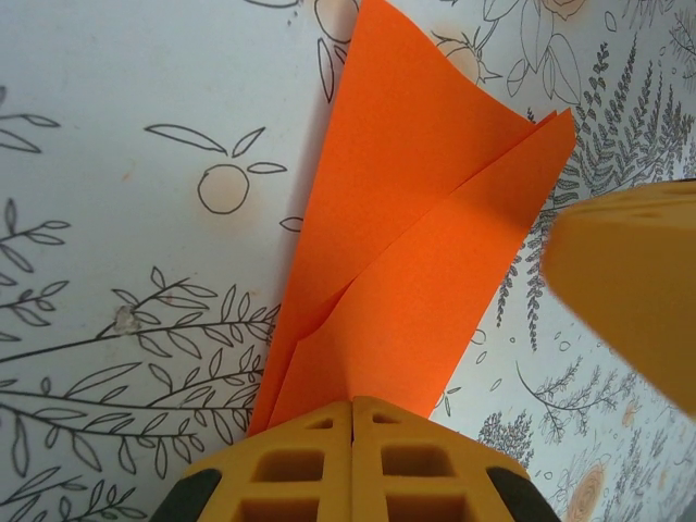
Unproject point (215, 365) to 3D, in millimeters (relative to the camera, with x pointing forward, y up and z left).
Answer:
(73, -18, 22)

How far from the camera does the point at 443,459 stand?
0.069 meters

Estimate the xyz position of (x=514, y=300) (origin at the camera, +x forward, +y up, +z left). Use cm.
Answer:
(13.0, -1.2, -5.2)

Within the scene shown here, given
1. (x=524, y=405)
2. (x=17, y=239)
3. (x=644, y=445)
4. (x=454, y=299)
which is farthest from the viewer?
(x=644, y=445)

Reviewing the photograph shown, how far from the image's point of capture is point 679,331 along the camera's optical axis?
2.72 inches

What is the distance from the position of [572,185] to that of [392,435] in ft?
0.352

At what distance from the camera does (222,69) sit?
2.53 inches

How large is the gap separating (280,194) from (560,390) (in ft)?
0.479

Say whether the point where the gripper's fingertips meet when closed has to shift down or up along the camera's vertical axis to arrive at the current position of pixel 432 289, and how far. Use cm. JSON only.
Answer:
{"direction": "up", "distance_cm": 2.8}

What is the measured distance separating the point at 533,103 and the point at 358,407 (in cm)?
9.2

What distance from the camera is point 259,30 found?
6.6cm

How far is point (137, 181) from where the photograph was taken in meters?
0.060

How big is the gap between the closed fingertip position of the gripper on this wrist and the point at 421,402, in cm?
2.3

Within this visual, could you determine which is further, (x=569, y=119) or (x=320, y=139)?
(x=569, y=119)

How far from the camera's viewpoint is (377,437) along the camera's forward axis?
0.238 feet

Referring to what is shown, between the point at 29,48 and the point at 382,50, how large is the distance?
54mm

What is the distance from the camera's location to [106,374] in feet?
0.206

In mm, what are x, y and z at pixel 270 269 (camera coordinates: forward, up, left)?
(76, -1, 13)

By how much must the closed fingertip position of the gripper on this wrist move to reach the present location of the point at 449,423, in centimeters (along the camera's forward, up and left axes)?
(2.8, -1.1, -2.8)

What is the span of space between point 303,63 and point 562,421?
17.1cm

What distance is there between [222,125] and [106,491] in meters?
0.060

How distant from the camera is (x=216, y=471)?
0.063 meters

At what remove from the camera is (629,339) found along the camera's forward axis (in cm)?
7.5

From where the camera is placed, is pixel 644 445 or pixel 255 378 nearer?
pixel 255 378

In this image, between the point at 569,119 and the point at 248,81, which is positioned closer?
the point at 248,81

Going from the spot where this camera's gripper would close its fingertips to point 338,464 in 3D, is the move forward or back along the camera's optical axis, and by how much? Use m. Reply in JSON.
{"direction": "back", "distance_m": 0.029}

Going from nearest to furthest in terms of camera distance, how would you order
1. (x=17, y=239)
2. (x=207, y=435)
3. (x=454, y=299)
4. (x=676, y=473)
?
(x=17, y=239)
(x=207, y=435)
(x=454, y=299)
(x=676, y=473)
